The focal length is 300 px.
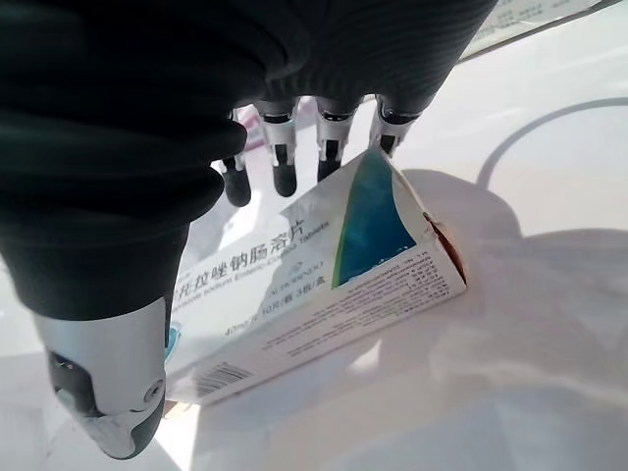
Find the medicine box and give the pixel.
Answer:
(314, 284)

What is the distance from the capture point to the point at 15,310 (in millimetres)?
457
